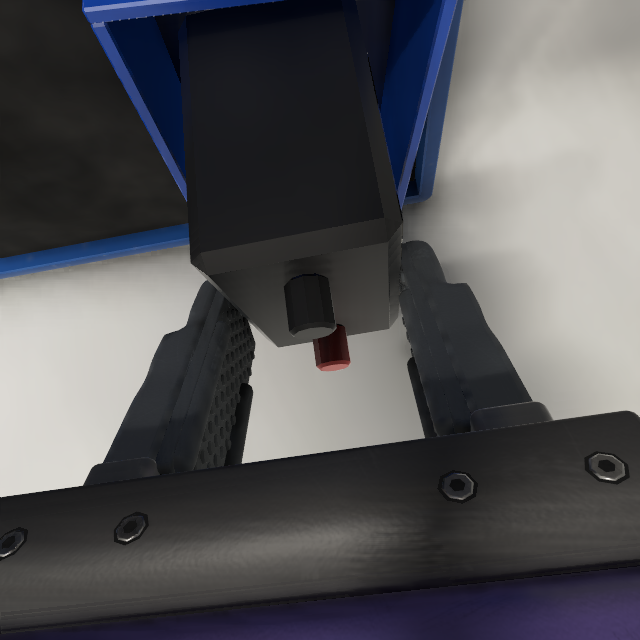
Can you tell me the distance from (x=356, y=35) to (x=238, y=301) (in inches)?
2.96

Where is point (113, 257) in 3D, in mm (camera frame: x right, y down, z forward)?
(-134, -40, 307)

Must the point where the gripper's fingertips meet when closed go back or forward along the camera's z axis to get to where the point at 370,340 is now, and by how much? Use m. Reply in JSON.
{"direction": "forward", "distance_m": 0.137}

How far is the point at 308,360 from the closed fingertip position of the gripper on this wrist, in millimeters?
143

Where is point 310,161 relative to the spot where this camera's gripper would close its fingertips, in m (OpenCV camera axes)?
(-0.002, -0.030, -0.043)

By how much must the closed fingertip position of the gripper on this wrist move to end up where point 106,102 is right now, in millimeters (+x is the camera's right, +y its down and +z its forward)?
(-90, -84, 45)

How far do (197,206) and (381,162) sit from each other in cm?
4.4

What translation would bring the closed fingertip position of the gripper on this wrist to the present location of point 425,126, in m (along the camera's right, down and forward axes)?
(0.050, -0.086, 0.074)

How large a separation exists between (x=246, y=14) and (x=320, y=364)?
102 millimetres

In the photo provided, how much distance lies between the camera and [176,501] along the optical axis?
6.6 centimetres

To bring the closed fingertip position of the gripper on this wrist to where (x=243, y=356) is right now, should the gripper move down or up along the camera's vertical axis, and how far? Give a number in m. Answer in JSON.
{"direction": "down", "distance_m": 0.019}

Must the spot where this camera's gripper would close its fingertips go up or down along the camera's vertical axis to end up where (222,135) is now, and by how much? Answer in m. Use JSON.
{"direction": "up", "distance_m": 0.038}

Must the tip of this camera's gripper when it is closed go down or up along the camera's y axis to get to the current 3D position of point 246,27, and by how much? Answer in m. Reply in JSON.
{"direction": "up", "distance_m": 0.070}

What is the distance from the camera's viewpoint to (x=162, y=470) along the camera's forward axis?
8.6cm

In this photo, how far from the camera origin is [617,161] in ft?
0.987

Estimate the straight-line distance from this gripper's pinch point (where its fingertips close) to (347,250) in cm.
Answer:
4.7

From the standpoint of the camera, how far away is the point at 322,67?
11.8 centimetres

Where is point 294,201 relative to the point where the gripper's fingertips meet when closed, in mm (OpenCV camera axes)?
(-6, -20, -46)

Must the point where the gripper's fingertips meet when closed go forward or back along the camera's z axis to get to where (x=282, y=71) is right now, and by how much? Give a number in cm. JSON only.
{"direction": "back", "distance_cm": 3.4}

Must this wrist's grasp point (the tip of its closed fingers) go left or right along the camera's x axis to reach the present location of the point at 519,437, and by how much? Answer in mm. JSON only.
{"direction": "right", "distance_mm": 26}
